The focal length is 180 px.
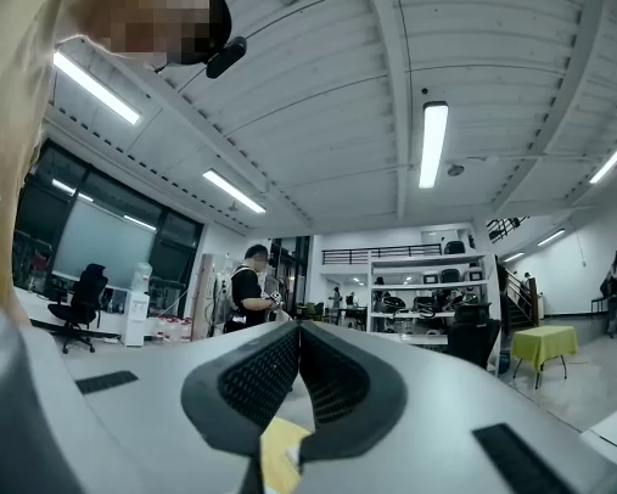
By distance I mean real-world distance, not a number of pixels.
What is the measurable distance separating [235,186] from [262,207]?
0.63 meters

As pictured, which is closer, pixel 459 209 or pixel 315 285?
pixel 459 209

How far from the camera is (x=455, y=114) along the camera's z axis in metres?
1.30

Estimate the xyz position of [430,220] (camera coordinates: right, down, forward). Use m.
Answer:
(2.359, -0.472, 3.179)

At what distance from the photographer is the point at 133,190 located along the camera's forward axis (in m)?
2.60

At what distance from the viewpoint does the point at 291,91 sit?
1346mm

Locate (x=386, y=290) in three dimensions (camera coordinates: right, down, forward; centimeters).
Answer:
(119.3, 67.4, 270.2)

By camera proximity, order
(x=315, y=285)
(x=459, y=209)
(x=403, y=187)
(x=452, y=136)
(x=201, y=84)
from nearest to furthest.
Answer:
1. (x=201, y=84)
2. (x=452, y=136)
3. (x=403, y=187)
4. (x=459, y=209)
5. (x=315, y=285)

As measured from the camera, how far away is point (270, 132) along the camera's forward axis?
1819 millimetres

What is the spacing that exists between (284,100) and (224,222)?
10.808 feet

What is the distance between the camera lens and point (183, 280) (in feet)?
11.55

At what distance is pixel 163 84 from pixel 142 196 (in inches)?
101.72

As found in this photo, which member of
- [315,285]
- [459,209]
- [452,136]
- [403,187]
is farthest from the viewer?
[315,285]

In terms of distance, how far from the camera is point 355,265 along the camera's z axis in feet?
23.06

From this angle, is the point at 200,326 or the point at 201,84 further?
the point at 200,326

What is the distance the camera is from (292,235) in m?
4.26

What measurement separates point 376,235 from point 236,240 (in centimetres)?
529.5

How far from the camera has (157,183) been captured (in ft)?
8.75

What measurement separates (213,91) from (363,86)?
4.649 feet

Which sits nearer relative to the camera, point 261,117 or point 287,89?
point 287,89

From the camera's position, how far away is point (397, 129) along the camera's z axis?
1.46m

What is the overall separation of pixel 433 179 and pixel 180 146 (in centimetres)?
328.4

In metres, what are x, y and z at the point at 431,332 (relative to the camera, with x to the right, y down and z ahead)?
(2.107, 1.508, 2.729)
